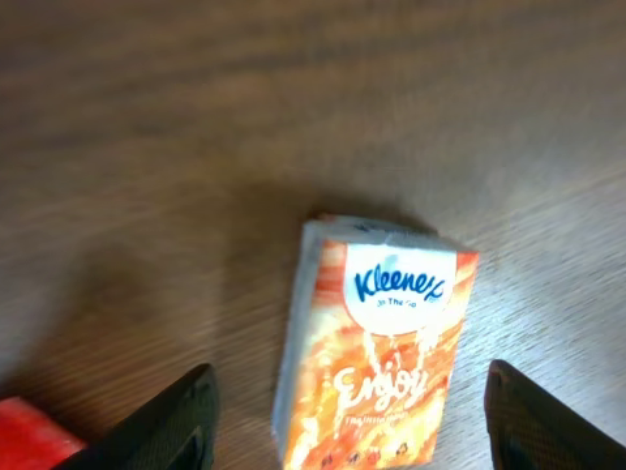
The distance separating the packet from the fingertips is 3.1 centimeters.
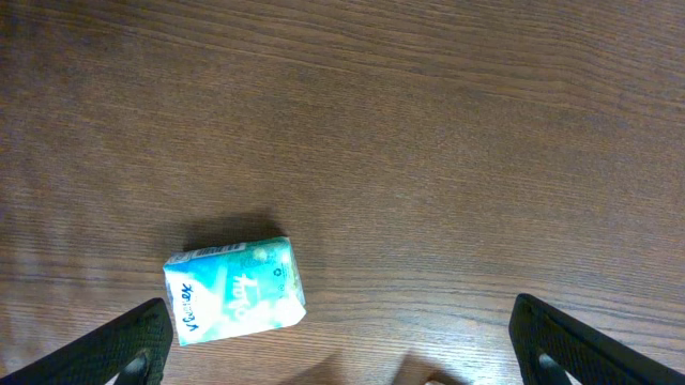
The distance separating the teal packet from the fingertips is 12.5 centimeters.
